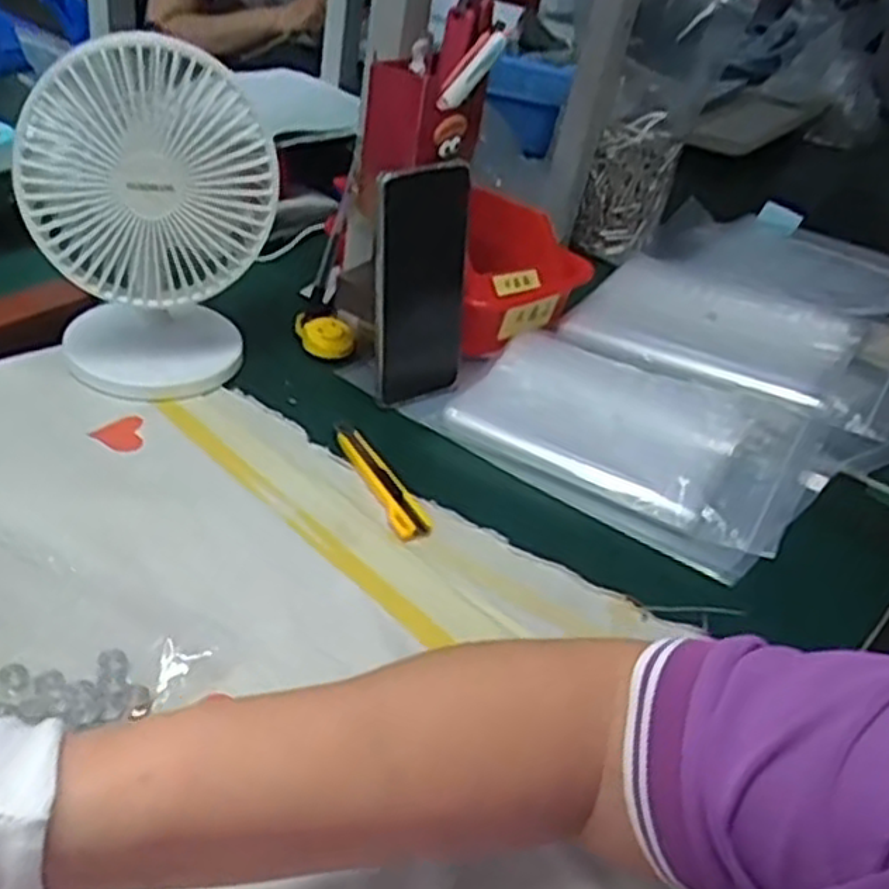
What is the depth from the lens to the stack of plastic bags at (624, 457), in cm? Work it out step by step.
Opposite edges: (490, 362), (797, 516)
Real span across the view ≈ 25.3 cm
Apparent span = √((797 − 490)² + (516 − 362)²) = 343 px
Focal length ≈ 880 px
Depth = focal length × real span ÷ apparent span = 880 × 25.3 ÷ 343 = 64.9 cm
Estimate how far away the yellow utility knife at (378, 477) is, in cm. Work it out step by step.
Opposite edges: (344, 426), (418, 538)
Real span across the view ≈ 9.1 cm
Apparent span = √((418 − 344)² + (538 − 426)²) = 134 px
Depth = focal length × real span ÷ apparent span = 880 × 9.1 ÷ 134 = 59.8 cm
